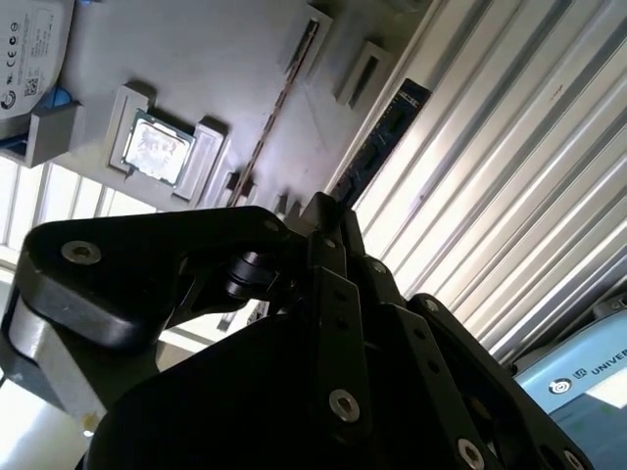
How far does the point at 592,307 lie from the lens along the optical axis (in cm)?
31.4

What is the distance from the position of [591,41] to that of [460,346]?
0.723 ft

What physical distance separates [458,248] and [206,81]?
20.8cm

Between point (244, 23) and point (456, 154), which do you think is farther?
point (456, 154)

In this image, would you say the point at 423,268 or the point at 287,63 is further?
the point at 423,268

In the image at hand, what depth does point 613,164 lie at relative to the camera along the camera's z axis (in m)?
0.26

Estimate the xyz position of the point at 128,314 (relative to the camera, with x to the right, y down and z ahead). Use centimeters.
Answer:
(-3.2, 1.4, 6.7)

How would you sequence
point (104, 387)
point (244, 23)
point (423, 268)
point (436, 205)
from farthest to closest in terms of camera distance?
point (423, 268) > point (436, 205) > point (244, 23) > point (104, 387)

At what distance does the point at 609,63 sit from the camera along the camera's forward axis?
22.7cm

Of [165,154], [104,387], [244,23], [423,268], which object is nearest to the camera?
[104,387]

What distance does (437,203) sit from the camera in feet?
0.89

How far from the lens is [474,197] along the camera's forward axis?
0.882 ft

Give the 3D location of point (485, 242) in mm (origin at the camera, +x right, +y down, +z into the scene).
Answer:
(128, 6, 286)

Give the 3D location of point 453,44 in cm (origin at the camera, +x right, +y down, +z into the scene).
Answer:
(8.1, -11.0, 22.3)

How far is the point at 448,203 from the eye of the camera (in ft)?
0.89

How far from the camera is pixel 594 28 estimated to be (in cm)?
21.8

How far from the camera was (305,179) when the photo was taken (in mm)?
257

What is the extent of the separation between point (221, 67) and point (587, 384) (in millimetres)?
351

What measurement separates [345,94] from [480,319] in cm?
21.9

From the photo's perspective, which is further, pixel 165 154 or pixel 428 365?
pixel 165 154

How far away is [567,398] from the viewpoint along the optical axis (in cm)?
30.8

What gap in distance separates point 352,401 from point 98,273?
5.1cm

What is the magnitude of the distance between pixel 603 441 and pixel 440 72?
0.36 metres
